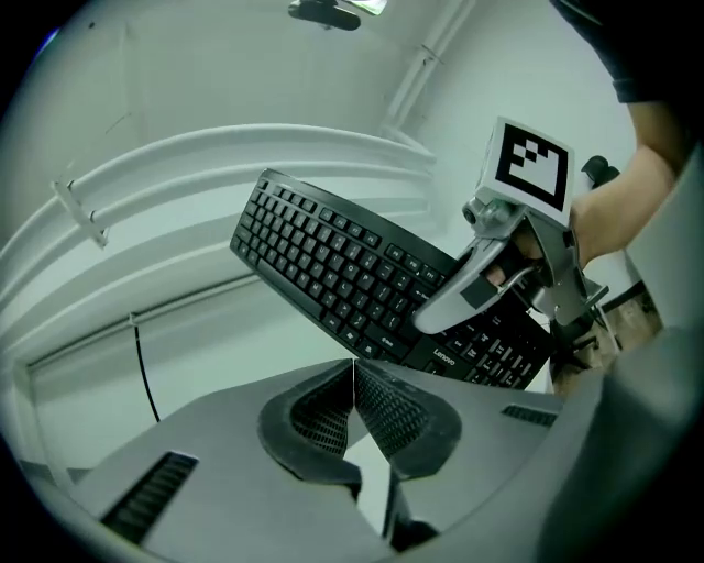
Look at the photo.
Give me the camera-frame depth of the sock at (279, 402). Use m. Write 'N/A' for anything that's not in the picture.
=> N/A
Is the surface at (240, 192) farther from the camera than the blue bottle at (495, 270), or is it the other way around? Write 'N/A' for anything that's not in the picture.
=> N/A
